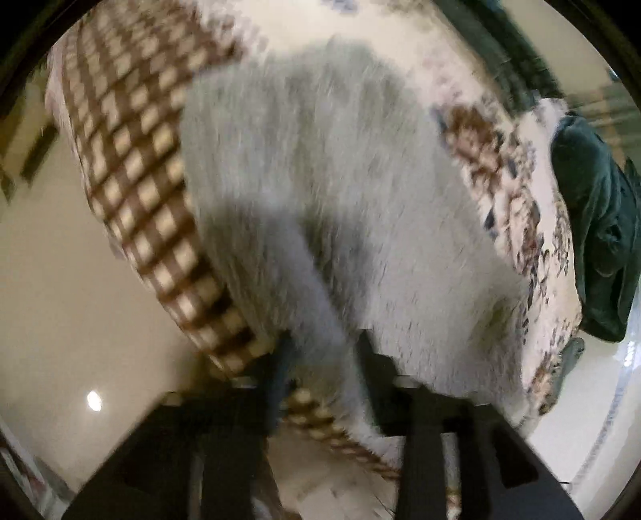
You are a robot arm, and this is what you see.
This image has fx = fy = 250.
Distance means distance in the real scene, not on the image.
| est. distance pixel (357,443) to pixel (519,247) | 373mm. |
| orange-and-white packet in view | No. |
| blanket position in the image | (132,168) |
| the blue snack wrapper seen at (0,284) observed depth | Can't see any blue snack wrapper. |
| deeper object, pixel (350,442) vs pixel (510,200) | Pixel (510,200). |
